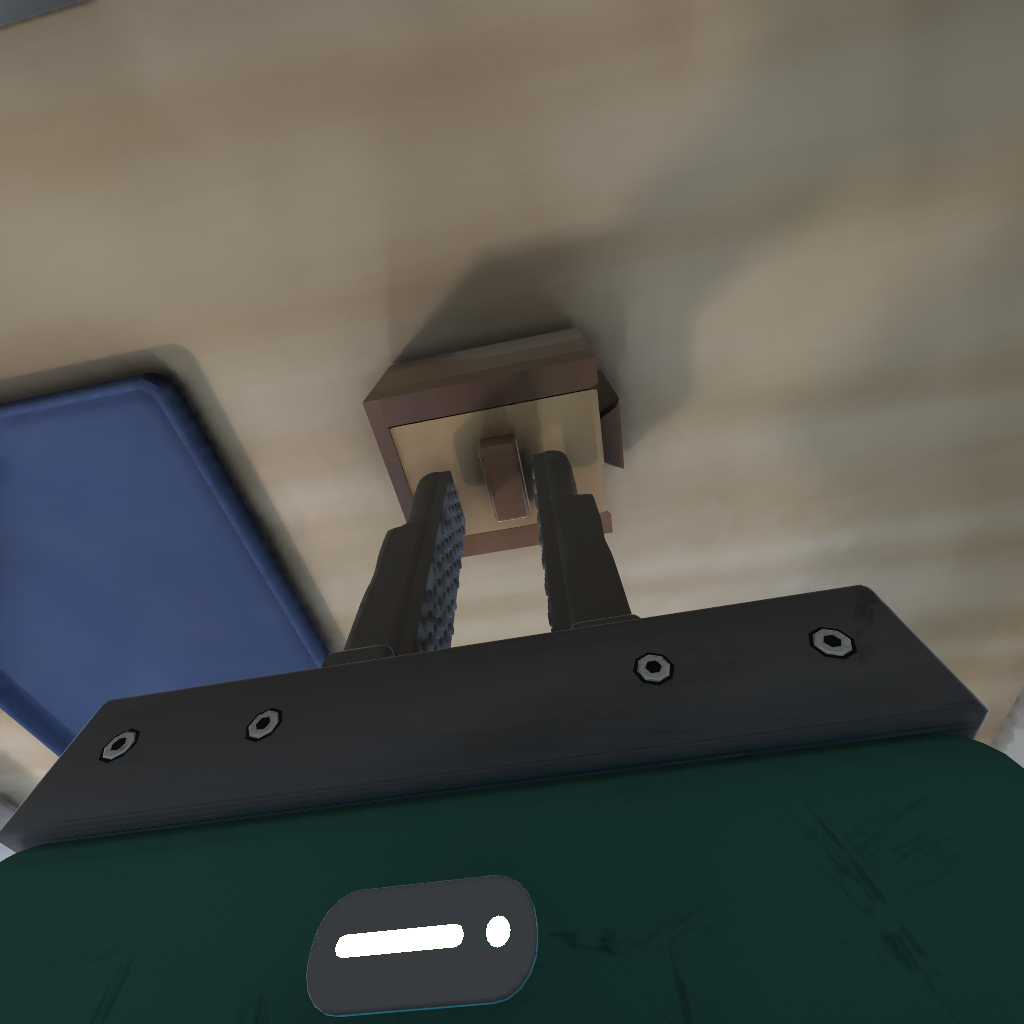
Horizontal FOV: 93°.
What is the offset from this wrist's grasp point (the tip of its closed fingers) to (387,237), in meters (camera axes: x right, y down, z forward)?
(-0.038, -0.086, 0.010)

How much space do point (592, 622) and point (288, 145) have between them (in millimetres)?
171

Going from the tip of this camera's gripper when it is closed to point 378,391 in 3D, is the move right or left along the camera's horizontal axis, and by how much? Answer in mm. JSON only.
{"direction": "left", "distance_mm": 39}

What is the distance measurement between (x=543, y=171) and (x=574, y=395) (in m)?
0.074

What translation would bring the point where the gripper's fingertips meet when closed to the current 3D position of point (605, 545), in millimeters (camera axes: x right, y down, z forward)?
(24, 14, -52)

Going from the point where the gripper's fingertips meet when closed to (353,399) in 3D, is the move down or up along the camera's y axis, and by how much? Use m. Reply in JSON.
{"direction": "up", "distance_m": 0.038}

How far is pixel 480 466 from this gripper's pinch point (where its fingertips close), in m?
0.012

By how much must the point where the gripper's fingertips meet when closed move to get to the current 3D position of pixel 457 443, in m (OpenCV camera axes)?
(-0.013, -0.015, 0.003)

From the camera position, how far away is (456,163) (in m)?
0.152

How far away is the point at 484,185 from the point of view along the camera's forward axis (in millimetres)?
155

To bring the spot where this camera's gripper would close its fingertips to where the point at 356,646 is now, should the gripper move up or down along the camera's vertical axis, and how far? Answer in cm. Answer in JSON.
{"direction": "down", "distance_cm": 3.2}

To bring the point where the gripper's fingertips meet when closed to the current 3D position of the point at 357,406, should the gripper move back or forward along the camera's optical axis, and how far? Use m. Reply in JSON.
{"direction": "forward", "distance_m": 0.041}

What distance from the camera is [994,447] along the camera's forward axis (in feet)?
0.682

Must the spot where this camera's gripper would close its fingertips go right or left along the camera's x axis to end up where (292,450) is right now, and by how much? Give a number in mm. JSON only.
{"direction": "left", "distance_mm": 88}

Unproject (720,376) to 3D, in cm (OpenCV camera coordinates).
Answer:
(8.2, -5.4, 18.9)

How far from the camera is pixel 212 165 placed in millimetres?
151

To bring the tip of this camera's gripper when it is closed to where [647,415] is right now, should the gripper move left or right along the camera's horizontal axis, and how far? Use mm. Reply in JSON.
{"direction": "right", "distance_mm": 60}

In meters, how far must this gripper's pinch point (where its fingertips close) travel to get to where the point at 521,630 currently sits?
0.131

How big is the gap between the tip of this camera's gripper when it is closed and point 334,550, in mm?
116

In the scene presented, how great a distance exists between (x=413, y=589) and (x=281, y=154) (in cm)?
14.7
